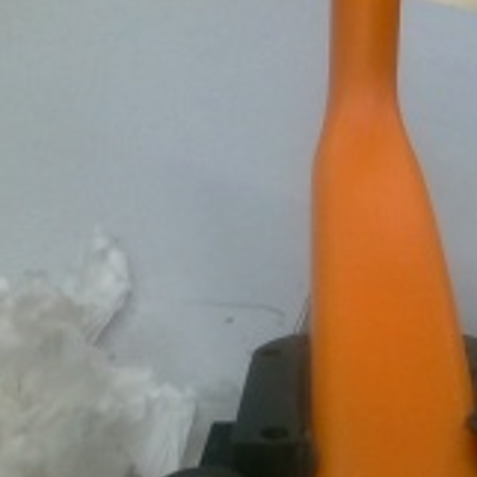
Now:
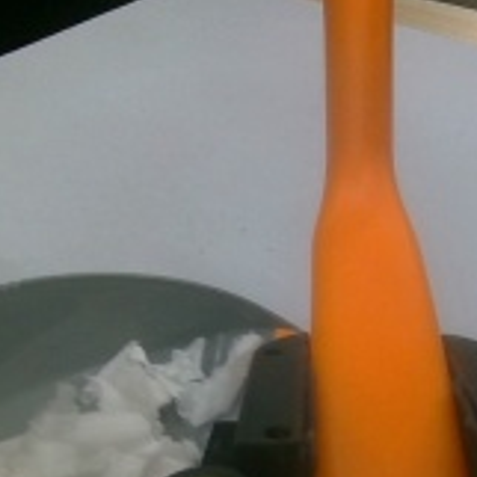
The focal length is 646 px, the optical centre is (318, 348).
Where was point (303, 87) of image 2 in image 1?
out of view
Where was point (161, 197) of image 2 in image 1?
out of view
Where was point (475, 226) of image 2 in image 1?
[179, 119]
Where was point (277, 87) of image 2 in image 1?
out of view
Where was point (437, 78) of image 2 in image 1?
out of view
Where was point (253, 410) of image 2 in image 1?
on the gripper
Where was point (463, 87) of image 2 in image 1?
out of view
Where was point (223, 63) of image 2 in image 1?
out of view
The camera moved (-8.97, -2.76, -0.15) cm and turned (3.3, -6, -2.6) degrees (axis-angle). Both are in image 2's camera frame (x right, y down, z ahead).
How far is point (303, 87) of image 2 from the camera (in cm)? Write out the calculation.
In image 1: out of view, so can't triangulate
Depth by eye ≈ 36.5 cm
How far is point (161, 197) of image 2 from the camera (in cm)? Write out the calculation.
In image 1: out of view, so can't triangulate
Depth by eye ≈ 30.1 cm
